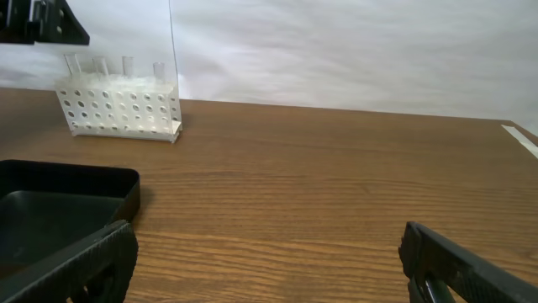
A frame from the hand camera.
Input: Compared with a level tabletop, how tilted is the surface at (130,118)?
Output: ~89°
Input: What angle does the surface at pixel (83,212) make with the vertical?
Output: ~89°
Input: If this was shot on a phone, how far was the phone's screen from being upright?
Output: ~33°
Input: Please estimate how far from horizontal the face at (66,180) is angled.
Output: ~82°
